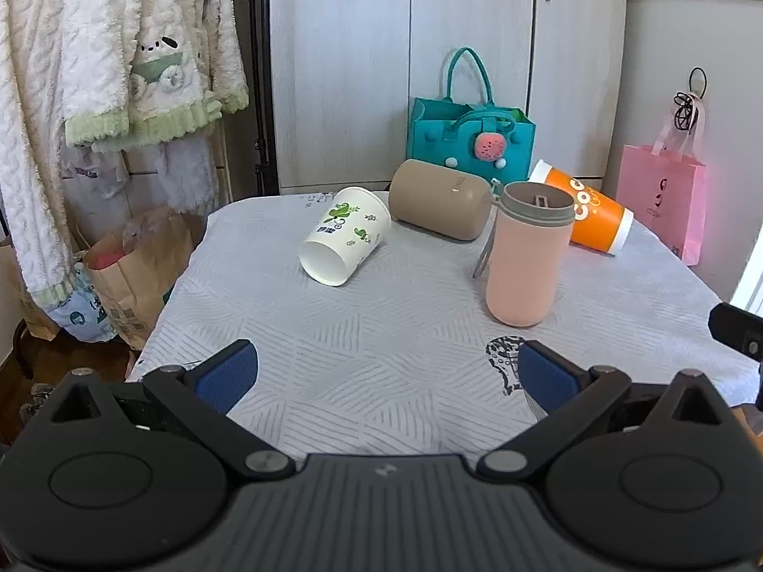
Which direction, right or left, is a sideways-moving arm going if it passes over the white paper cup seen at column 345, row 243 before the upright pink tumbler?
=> right
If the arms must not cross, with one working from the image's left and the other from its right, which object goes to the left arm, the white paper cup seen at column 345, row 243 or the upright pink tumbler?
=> the white paper cup
